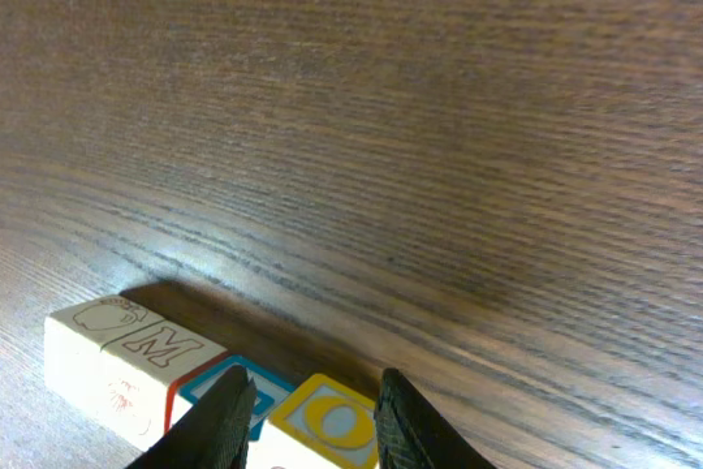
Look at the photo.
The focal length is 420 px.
1. In comparison with the blue-framed block at (270, 382), is the plain-looking pale block at (85, 326) positioned left or right in the photo?
left
2. fingertips short of the plain-looking pale block at (85, 326) after moving the gripper 0.9 inches forward? (yes/no)
yes
